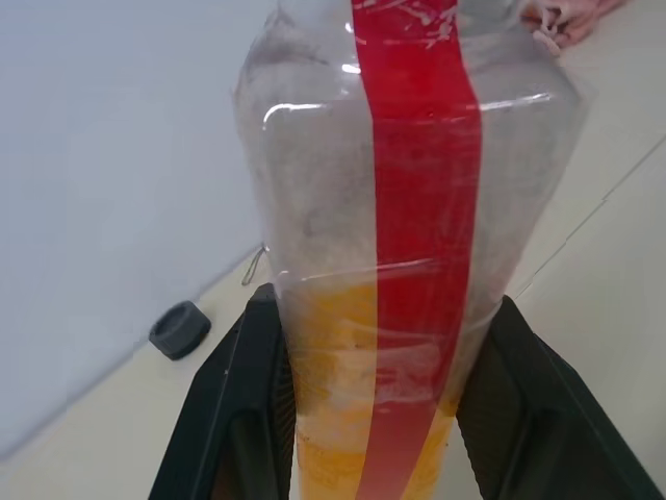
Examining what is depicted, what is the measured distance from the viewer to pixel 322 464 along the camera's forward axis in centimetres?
8.3

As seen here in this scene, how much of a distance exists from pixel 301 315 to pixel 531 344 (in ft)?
0.119

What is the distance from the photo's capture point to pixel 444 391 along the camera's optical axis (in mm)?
71

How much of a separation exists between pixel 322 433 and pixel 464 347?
32 mm

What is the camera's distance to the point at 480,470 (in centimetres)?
6.9

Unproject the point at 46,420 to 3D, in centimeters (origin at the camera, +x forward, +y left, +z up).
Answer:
(50.5, 36.2, -20.9)

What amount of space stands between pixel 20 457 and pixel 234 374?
58.9 cm

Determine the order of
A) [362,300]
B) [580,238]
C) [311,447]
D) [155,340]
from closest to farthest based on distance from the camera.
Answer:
1. [362,300]
2. [311,447]
3. [580,238]
4. [155,340]

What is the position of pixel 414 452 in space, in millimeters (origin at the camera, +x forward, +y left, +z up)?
(78, -15, -38)

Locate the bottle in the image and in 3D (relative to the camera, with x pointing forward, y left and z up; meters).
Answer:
(401,207), at (0.057, -0.009, 0.006)

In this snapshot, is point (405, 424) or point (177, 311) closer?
point (405, 424)

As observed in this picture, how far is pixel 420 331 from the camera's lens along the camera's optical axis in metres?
0.063

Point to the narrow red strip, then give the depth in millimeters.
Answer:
[423,260], 59 millimeters

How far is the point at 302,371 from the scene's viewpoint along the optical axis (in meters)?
0.070

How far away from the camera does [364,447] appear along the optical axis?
0.077 m

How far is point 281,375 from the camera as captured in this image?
2.50 inches

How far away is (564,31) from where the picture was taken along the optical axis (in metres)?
0.594

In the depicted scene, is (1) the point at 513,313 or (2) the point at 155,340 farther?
(2) the point at 155,340

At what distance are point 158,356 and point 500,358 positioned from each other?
504mm
